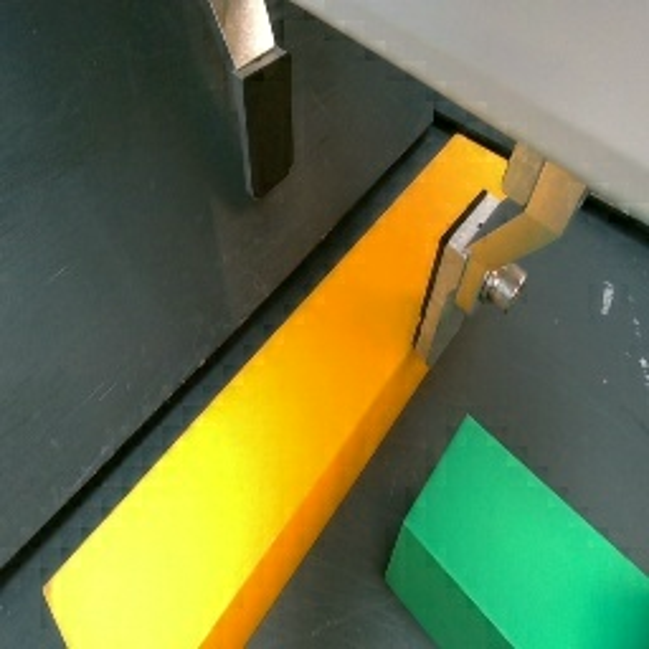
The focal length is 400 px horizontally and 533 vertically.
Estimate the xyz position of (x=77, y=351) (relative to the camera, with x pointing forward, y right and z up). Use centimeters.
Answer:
(13.9, -8.4, -0.6)

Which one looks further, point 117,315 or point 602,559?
point 117,315

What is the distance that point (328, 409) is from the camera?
0.120m

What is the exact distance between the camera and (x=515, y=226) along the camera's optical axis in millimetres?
98

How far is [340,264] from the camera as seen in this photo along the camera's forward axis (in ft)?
0.485

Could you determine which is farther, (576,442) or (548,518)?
(576,442)

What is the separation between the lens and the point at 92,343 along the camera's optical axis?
141 millimetres

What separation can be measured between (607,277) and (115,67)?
0.743 ft

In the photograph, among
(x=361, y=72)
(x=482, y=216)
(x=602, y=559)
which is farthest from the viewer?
(x=361, y=72)

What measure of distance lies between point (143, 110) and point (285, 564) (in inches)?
5.23

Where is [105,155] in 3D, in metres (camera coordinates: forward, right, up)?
(0.144, -0.077, 0.047)

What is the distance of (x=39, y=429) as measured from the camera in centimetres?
13.3

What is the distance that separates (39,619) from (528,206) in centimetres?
17.2

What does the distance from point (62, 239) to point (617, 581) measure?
176mm

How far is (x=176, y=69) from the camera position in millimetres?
157

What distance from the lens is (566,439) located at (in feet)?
0.499

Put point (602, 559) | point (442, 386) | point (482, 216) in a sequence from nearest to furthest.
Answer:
point (602, 559)
point (482, 216)
point (442, 386)

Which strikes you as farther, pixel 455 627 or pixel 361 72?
pixel 361 72

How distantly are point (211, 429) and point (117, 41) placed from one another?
0.375ft

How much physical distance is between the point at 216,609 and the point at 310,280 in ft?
0.398

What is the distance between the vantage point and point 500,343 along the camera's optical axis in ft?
0.571

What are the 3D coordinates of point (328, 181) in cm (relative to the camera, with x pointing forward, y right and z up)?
(19.7, 0.6, 5.4)

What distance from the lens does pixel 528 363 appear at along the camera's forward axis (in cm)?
16.9
